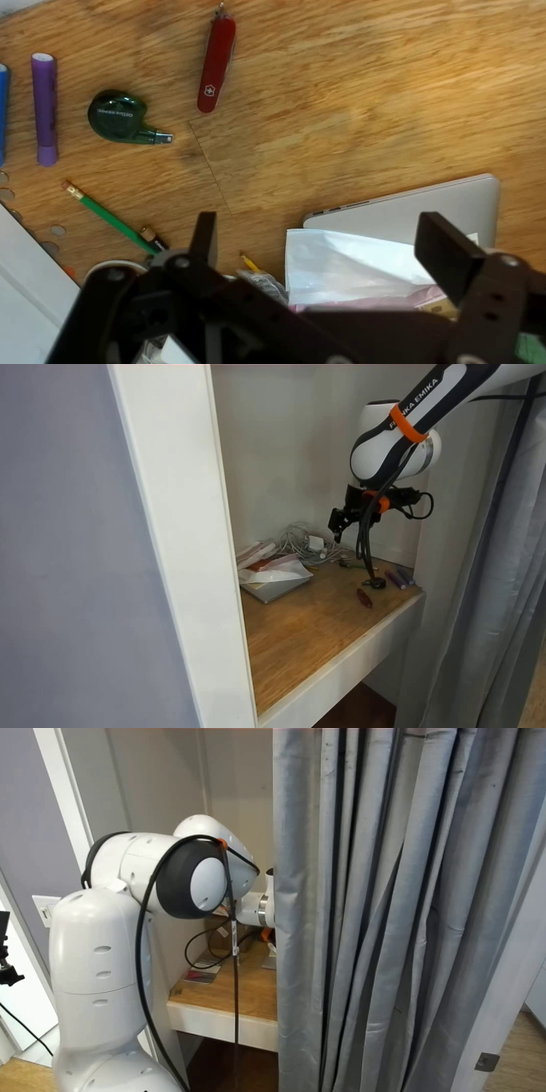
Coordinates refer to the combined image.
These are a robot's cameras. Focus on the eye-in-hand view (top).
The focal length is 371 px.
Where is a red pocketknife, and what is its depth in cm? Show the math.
Location: (216, 65)
Edge pixels: (205, 56), (230, 60)
Apparent span = sqrt((230 - 205)**2 + (60 - 56)**2) = 25 px
True span ~ 2.2 cm
Distance from the camera = focal length * true span / apparent span = 371 * 2.2 / 25 = 32.6 cm
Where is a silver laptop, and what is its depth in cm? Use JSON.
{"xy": [468, 207], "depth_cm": 41.7}
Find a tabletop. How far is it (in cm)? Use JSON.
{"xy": [377, 110], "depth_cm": 36.5}
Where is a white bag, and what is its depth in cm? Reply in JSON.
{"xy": [347, 257], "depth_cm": 44.9}
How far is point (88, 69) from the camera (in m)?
0.345
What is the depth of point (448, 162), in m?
0.399
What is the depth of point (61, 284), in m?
0.499
